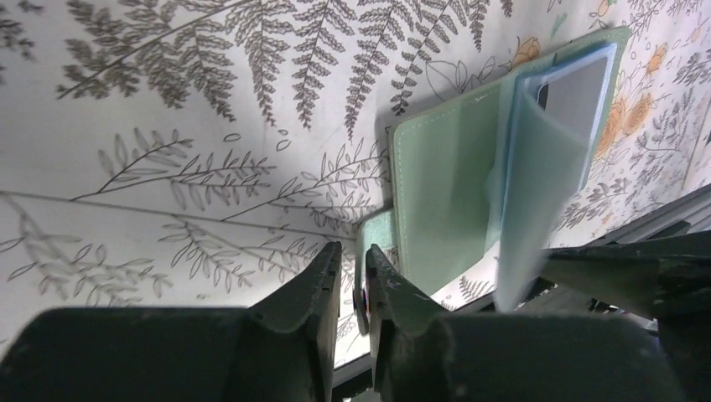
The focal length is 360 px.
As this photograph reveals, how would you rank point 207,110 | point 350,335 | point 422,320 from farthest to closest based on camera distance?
point 350,335 > point 207,110 > point 422,320

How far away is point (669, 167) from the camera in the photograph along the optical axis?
344mm

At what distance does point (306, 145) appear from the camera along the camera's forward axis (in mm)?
124

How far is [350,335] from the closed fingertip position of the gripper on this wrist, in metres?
0.062

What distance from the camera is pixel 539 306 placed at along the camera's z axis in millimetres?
316

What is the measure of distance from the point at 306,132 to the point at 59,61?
6.5cm

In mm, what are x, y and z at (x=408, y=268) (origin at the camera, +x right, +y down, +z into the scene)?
(25, 31, 177)

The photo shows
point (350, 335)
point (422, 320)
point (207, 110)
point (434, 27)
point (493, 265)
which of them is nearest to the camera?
point (422, 320)

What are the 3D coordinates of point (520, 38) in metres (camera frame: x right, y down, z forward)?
(0.072, -0.073, 0.157)

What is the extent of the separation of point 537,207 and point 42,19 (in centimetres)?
17.9

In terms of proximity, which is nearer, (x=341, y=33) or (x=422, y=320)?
(x=422, y=320)

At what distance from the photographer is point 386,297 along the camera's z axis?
0.087 metres

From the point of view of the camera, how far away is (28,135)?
0.084 metres

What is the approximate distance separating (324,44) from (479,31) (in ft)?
0.228

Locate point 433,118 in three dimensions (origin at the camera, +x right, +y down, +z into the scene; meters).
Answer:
(0.031, -0.035, 0.145)

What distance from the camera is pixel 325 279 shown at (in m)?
0.102

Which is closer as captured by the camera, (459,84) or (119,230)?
(119,230)

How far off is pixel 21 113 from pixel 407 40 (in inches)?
4.39

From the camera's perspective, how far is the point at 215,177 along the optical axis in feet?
0.368

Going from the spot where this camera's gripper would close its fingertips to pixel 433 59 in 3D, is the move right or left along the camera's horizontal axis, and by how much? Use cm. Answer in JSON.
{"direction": "right", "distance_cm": 3.1}

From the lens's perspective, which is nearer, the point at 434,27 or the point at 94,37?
the point at 94,37

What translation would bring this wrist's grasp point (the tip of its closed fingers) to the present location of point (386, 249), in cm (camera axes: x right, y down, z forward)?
(1.6, 0.2, 1.8)

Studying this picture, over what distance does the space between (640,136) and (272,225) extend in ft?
0.960

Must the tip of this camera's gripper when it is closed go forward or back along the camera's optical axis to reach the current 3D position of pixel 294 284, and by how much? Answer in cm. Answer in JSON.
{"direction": "back", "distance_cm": 5.3}

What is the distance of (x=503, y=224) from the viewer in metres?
0.201

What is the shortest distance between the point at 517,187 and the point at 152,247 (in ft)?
0.521

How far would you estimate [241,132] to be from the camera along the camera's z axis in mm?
110
